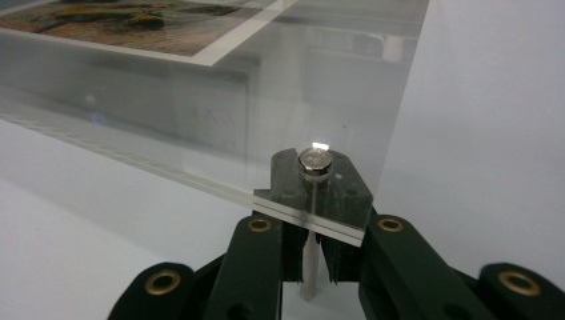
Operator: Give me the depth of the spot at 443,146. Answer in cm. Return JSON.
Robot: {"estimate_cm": 14.3}
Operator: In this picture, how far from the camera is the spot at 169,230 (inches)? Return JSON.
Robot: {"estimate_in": 5.3}
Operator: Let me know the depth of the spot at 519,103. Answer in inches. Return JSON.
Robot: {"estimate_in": 6.0}
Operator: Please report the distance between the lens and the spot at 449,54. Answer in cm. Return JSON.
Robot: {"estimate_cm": 17.9}
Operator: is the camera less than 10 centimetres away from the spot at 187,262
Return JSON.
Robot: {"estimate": false}
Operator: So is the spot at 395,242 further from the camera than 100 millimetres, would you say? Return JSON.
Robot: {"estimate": false}
